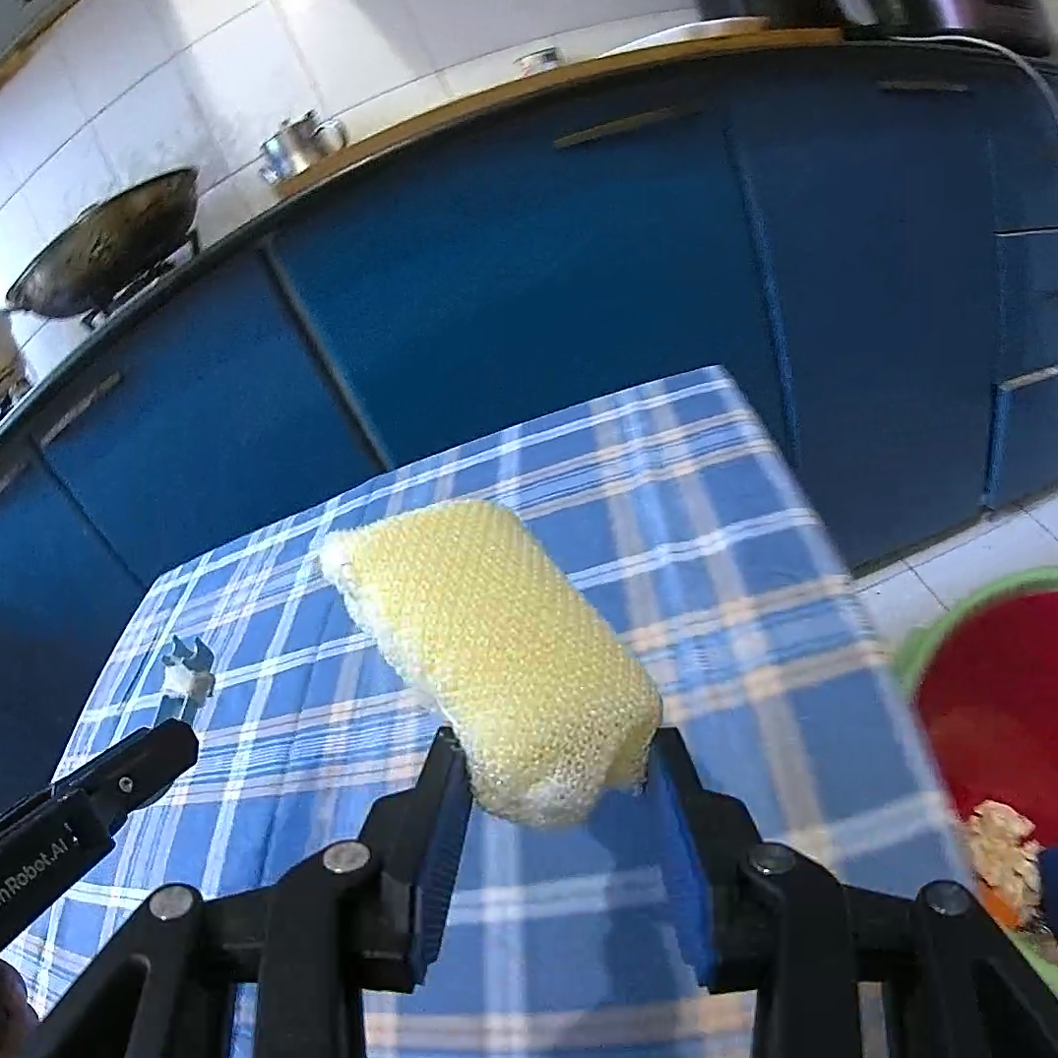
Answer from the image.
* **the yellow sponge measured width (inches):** 1.6
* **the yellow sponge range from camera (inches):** 4.6
